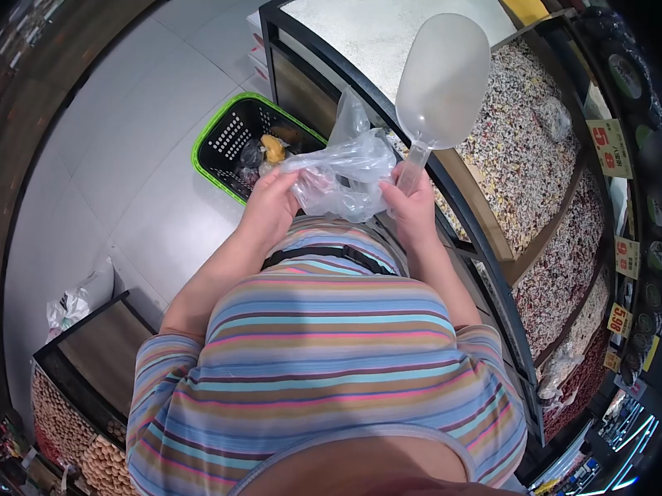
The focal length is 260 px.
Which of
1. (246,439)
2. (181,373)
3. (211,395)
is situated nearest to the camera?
(246,439)

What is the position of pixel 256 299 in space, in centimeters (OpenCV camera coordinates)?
(-7.0, 4.8, 22.8)

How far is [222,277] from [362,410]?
231 mm

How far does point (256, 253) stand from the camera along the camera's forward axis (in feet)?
1.035

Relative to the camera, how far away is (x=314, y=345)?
201 millimetres

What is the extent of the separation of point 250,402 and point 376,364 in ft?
0.336

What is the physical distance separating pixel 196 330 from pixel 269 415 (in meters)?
0.198

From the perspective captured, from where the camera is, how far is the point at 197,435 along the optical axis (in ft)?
0.424

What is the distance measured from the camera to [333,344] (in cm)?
20.4

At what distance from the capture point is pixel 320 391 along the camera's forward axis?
0.165m

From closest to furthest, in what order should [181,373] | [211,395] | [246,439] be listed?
[246,439], [211,395], [181,373]

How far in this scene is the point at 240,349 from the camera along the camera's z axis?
0.636ft

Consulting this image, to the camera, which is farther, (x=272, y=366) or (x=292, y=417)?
(x=272, y=366)

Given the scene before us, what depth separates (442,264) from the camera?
1.111ft

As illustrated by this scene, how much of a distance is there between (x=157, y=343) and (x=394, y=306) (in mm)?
277

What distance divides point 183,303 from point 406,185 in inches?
13.37

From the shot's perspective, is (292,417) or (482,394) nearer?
(292,417)

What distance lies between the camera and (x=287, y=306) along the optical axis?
22.3 cm

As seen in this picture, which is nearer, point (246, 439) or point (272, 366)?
point (246, 439)

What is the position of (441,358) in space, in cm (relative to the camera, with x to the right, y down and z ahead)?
(10.2, 9.8, 20.0)

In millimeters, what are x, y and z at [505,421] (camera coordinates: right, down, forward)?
(165, 154, 150)

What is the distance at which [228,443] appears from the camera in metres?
0.124

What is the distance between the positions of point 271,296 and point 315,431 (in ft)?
0.425
